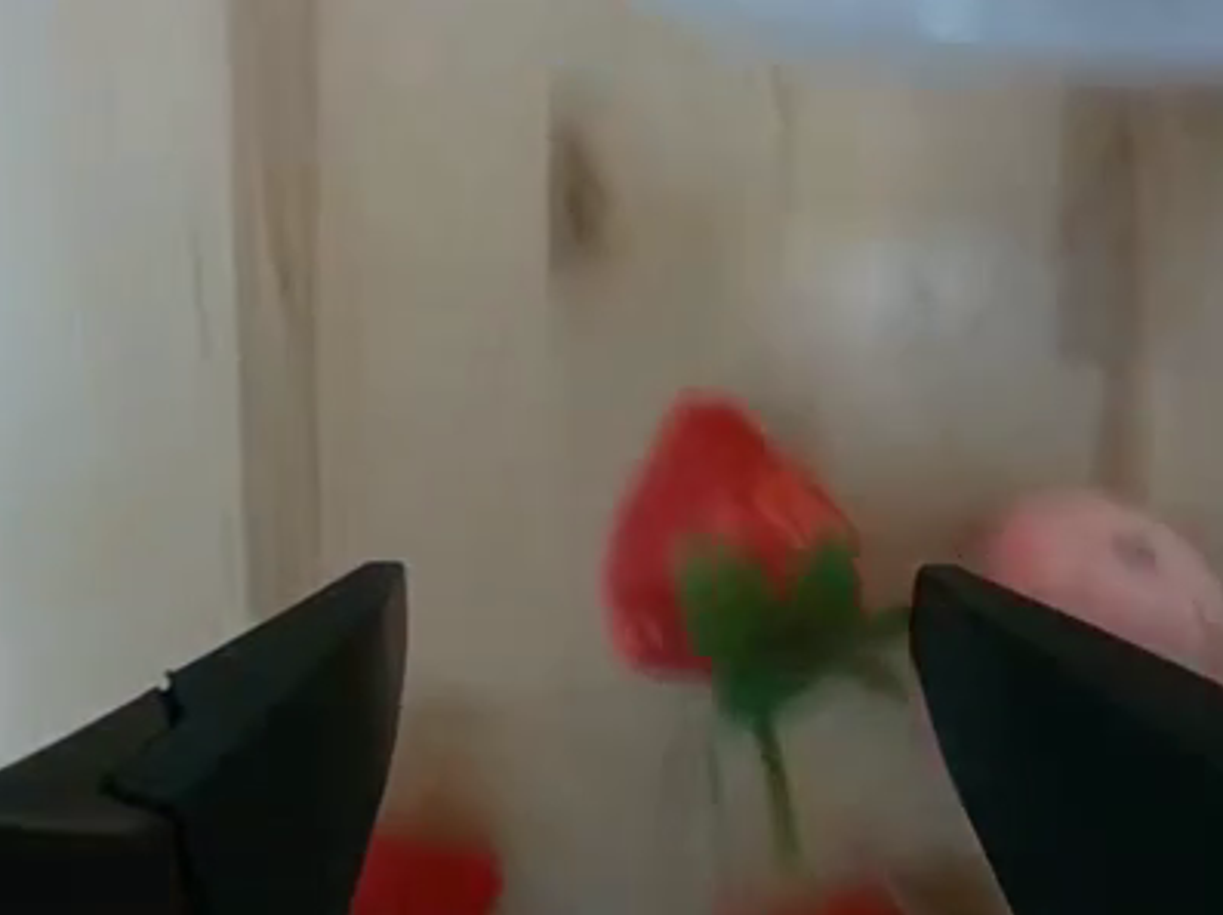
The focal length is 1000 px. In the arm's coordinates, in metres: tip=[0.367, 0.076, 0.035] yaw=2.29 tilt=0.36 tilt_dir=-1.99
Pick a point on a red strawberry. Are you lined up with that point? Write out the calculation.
Red strawberry: pixel (725, 497)
Where the gripper would land: (676, 569)
Gap right in the image ≈ 0.006 m
Gap up in the image ≈ 0.010 m
Image right, in the arm's axes = (cos(yaw), sin(yaw)) = (cos(2.29), sin(2.29)) = (-0.659, 0.752)
Image up, in the arm's axes = (-sin(yaw), cos(yaw)) = (-0.752, -0.659)
Move = gap right × image right + gap up × image up = 0.006 × (-0.659, 0.752) + 0.010 × (-0.752, -0.659) = (-0.011, -0.002) m
Target = tip + move = (0.367, 0.076) + (-0.011, -0.002) = (0.356, 0.074) m
Distance to move = √((-0.011)² + (-0.002)²) = 0.011 m
Lined up (within 0.02 m)? 0.011 < 0.02, so yes
